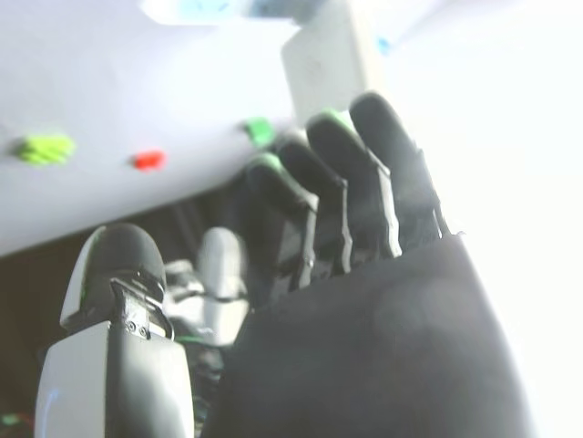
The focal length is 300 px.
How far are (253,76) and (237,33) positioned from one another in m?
0.086

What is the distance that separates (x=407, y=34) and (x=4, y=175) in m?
0.532

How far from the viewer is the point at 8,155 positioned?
0.267 m

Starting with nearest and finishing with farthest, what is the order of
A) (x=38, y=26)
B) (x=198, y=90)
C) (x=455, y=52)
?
1. (x=38, y=26)
2. (x=198, y=90)
3. (x=455, y=52)

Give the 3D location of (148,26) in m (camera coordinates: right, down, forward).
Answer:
(-0.112, -0.142, 0.204)

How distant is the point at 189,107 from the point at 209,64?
2.98 inches

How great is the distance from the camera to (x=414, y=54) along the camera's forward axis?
1.511 ft

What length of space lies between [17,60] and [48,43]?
23 millimetres

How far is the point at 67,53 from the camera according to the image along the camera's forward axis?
0.192 m

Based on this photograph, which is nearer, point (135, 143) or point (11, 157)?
point (11, 157)

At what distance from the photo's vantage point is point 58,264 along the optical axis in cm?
61.7

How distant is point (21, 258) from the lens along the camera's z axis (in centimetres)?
57.7

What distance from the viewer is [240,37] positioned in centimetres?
26.4

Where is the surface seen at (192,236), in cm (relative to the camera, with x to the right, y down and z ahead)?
(-31.2, 1.0, 78.6)

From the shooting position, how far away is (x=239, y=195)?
2.881 feet

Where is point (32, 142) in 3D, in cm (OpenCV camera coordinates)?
(-24.8, -8.0, 26.0)

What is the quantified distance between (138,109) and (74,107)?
59 mm

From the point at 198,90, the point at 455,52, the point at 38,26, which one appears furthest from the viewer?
the point at 455,52

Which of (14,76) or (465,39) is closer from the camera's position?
(14,76)

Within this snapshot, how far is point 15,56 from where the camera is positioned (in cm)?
17.4

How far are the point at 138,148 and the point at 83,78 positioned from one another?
0.168m

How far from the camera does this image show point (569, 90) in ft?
1.301

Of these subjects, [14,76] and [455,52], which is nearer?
[14,76]
